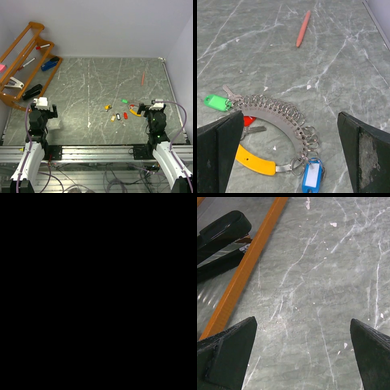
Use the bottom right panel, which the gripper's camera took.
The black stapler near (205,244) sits 18.0 centimeters from the gripper's fingertips.
